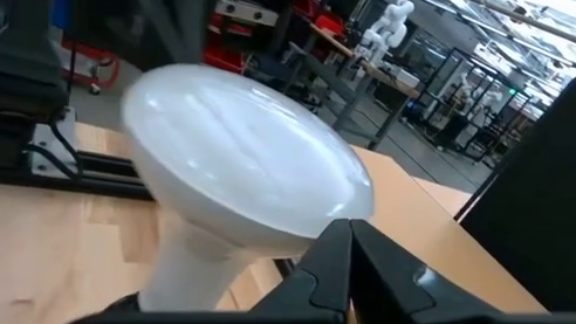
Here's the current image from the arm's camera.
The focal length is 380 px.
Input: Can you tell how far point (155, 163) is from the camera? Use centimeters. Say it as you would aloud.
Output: eleven centimetres
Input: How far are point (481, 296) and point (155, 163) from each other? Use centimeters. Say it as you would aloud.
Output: ninety-four centimetres
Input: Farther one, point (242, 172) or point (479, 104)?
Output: point (479, 104)
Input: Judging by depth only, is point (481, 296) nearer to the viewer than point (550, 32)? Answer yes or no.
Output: yes
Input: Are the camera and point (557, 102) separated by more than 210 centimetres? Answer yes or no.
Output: no
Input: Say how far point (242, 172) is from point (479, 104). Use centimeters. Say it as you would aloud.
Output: five hundred sixty-six centimetres
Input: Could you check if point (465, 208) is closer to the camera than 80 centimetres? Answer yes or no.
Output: no
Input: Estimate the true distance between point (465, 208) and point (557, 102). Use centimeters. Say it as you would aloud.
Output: forty-four centimetres
